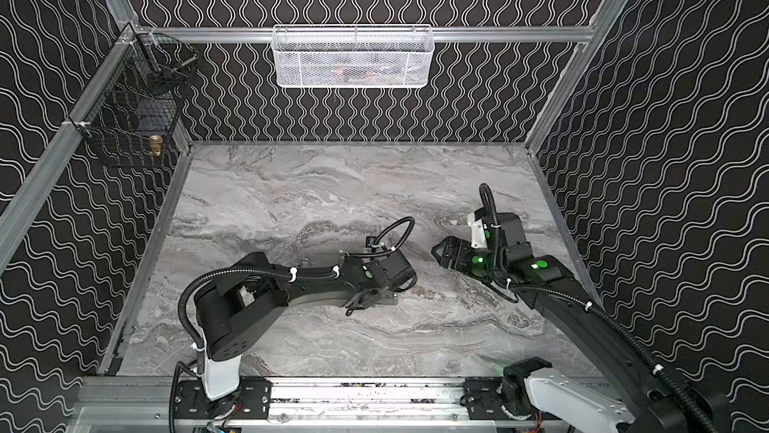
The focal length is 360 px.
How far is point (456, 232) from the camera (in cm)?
101.4
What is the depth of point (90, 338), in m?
0.803
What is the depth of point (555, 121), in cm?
114.4
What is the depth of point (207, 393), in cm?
61.8
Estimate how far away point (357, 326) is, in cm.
85.6
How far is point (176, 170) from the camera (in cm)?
121.7
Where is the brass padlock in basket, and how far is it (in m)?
(156, 141), 0.828 m
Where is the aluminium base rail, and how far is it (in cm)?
(102, 402), 77.0 cm
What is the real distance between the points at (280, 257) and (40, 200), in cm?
52.3
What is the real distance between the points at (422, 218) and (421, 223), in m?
0.018
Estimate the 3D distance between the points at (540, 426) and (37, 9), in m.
1.241
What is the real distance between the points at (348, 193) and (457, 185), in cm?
33.6
